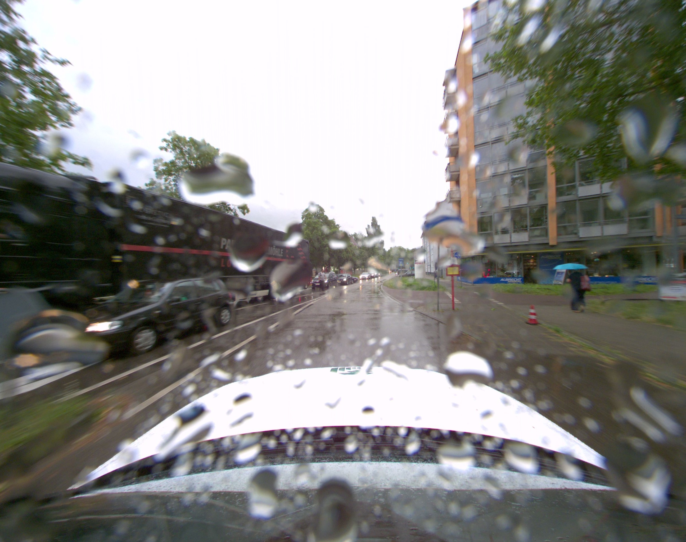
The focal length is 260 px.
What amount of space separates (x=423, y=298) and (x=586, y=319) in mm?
4675

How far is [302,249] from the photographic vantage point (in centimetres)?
1881

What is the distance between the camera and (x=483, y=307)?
33.8 ft

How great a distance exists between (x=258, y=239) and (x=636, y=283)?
21042mm

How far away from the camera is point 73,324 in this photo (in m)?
2.51

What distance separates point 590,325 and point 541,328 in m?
1.22

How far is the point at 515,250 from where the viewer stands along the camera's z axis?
19.3 m

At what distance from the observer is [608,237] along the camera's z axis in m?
16.7

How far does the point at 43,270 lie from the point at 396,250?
31.0 ft

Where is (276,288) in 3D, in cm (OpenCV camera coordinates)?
(-421, 112, 1513)

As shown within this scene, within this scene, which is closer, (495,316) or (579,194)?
(495,316)

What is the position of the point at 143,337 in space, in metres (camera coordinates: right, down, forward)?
(-3.89, 1.26, 4.87)

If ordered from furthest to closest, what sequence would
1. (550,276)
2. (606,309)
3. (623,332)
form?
1. (550,276)
2. (606,309)
3. (623,332)

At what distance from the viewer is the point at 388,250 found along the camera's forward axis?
1004 cm

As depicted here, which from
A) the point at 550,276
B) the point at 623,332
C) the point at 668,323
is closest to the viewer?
the point at 623,332

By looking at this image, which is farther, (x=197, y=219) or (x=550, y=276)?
(x=550, y=276)

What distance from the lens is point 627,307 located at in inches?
326

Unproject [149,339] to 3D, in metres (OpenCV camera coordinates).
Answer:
(-3.82, 1.34, 4.96)

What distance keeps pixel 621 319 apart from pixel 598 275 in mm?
14309

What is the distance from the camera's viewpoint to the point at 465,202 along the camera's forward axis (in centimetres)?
916

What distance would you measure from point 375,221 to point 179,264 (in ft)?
22.8

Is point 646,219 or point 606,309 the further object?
point 646,219

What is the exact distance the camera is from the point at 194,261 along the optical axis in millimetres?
9367
